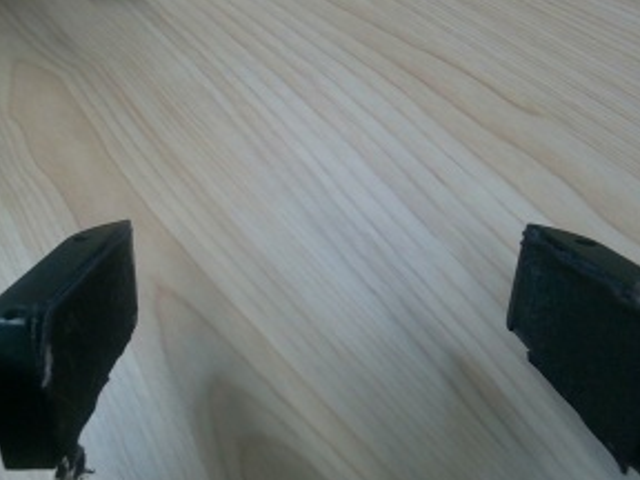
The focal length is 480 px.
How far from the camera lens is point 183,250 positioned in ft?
0.45

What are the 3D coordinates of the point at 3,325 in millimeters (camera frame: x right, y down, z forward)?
(-40, 11, 58)

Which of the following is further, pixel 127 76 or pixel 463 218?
pixel 127 76

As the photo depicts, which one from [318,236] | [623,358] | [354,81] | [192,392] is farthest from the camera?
[354,81]

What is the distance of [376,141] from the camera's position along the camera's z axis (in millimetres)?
158

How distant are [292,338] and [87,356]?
59mm

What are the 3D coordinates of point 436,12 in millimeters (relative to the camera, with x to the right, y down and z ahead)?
(46, -91, 195)

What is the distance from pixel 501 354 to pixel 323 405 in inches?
1.77

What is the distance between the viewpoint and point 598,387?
0.08 metres

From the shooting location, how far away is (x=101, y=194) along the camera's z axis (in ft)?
0.48

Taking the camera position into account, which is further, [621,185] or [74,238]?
[621,185]

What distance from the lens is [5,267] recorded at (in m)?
0.13

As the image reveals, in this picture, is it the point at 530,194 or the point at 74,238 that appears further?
the point at 530,194

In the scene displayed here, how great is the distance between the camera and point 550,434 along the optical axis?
11.2 cm

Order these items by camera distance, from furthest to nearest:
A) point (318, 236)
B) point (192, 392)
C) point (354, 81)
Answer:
point (354, 81) → point (318, 236) → point (192, 392)

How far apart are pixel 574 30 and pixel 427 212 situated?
0.343ft

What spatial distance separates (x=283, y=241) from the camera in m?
0.14

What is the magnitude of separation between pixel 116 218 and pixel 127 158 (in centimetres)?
2.4

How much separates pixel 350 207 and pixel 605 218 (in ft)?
0.23

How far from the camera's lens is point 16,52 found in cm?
18.5

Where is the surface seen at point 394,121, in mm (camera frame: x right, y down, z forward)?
(24, -40, 163)

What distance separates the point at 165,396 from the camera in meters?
0.11

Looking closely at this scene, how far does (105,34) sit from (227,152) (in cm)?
8.9
